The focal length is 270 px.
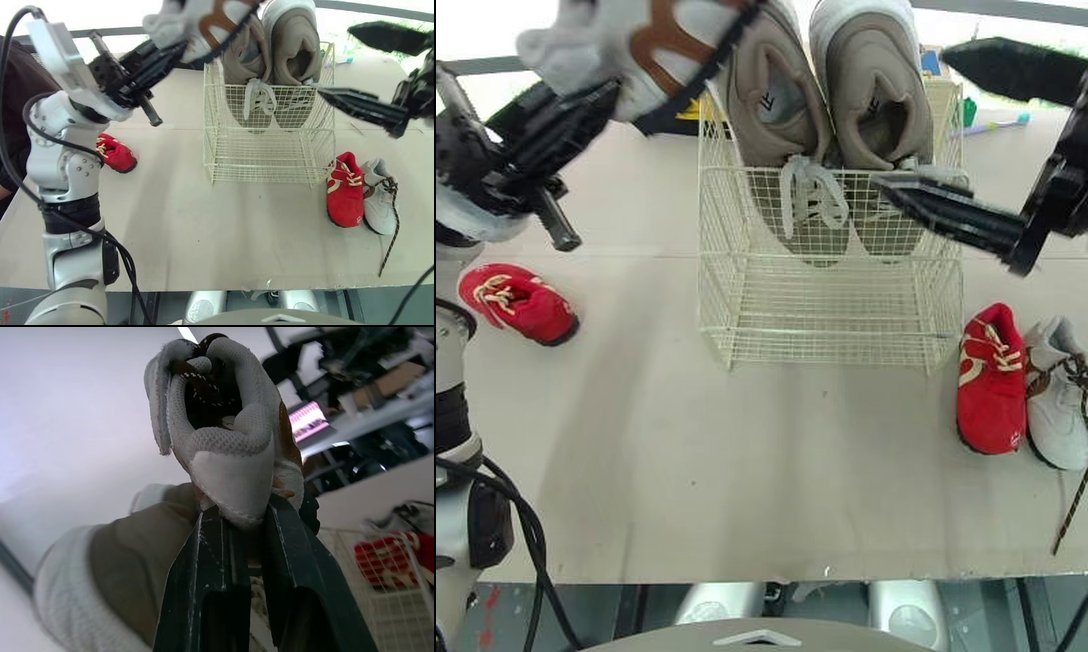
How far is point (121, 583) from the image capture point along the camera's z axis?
172 mm

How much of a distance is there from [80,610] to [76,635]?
0.062 feet

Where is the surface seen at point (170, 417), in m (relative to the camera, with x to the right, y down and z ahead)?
(-0.015, -0.022, 0.085)

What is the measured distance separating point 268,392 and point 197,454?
0.143ft

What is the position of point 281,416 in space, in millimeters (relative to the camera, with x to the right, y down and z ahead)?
(24, -28, 104)

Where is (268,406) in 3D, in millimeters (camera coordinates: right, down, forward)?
(17, -28, 92)

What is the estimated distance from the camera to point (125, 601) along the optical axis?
17.1 centimetres

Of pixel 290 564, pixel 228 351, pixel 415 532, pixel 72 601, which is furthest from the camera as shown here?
pixel 415 532

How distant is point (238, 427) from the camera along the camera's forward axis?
0.254 ft

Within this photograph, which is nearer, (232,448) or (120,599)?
(232,448)

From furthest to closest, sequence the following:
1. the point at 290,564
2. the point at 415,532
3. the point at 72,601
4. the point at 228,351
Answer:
the point at 415,532 → the point at 72,601 → the point at 228,351 → the point at 290,564

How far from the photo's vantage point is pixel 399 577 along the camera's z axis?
36.8cm

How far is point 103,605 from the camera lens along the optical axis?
17.0 centimetres

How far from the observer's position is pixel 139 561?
175 mm

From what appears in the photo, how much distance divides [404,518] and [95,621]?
0.472 m

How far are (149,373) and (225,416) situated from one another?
1.24 inches

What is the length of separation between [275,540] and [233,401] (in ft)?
0.186

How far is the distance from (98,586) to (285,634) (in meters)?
0.146

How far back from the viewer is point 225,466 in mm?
70

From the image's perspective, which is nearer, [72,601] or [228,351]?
[228,351]

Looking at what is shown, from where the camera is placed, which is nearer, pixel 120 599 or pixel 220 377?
pixel 220 377

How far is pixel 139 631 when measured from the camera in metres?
0.175

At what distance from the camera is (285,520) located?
7.0 cm
